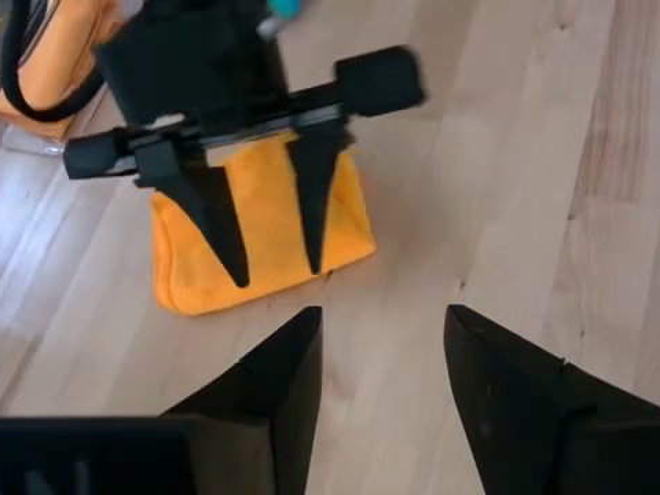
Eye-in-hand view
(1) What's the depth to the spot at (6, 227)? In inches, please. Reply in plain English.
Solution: The distance between the lens and the spot at (6, 227) is 18.1 in.
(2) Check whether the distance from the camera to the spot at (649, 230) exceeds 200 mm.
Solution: yes
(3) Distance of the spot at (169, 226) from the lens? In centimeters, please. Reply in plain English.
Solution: Seen from the camera, the spot at (169, 226) lies at a depth of 34.8 cm.
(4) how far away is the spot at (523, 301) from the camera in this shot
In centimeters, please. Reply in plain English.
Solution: The z-distance from the camera to the spot at (523, 301) is 26.0 cm.
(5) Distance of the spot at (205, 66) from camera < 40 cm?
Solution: yes
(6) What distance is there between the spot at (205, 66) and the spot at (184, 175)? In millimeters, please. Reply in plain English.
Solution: The estimated distance from the spot at (184, 175) to the spot at (205, 66) is 79 mm.
